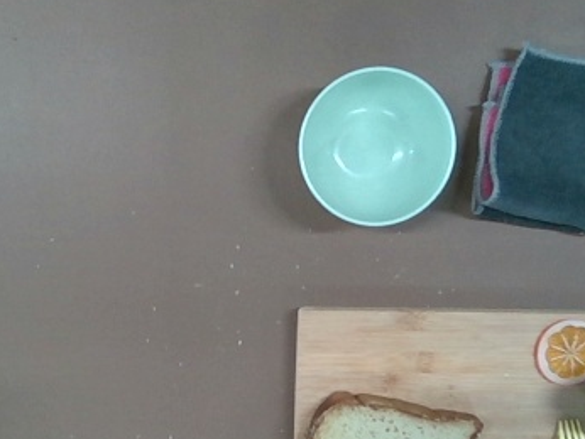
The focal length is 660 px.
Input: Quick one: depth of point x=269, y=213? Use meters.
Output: It's roughly 0.564 m from the lens.
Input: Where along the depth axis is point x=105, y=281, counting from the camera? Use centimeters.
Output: Depth: 55.8 cm.
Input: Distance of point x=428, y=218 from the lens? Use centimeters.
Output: About 57.3 cm from the camera.
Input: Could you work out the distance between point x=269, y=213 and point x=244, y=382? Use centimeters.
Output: Just about 15.2 cm.
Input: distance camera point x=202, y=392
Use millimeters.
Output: Its depth is about 571 mm.
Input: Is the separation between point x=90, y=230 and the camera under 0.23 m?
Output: Nope.
